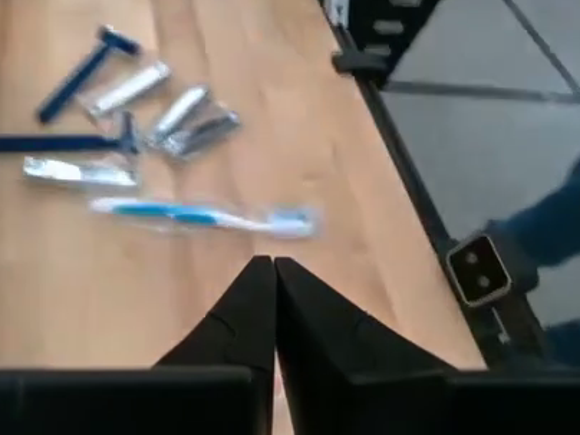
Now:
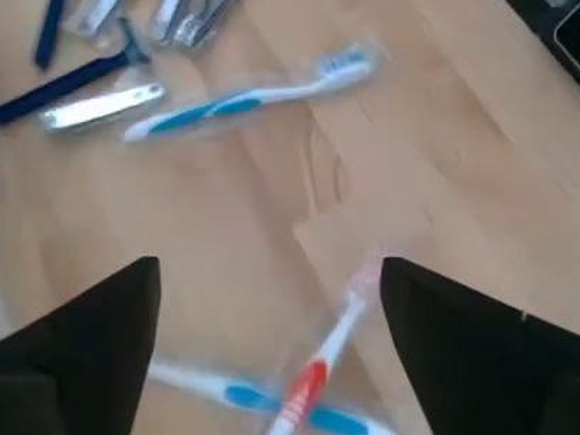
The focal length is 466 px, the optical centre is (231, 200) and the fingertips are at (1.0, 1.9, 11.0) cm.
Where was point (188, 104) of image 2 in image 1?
[156, 200]
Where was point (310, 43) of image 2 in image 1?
[269, 193]
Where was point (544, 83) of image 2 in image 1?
[433, 290]
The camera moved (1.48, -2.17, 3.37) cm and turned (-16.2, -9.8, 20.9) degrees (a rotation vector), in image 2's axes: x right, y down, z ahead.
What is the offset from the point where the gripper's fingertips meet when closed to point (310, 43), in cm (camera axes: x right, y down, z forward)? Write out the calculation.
In image 1: (269, 193)
Lens distortion: small
Corrected for the turn = (269, 193) rotated by (16.2, 9.8, -20.9) degrees = (323, 28)
Disparity in y = 28 - 43 = -15 px
Pixels from centre = 28 - 200 = -172 px
Depth = (focal length * move down - pixels from centre * move ahead) / disparity = (466 * (-2.17) - (-172) * 3.37) / (-15) = (-1011.22 - (-579.64)) / (-15) = -431.58 / (-15) = 28.8 cm
Right of the camera = (x - centre x) * depth / focal length = (310 - 231) * 28.8 / 466 = 4.9 cm
Down from the camera = (y - centre y) * depth / focal length = (43 - 200) * 28.8 / 466 = -9.7 cm
From the fingertips = (right, down, depth) - fingertips = (4.9, -9.7, 28.8) - (1.0, 1.9, 11.0) = (3.9, -11.6, 17.8) cm
Between the fingers? no
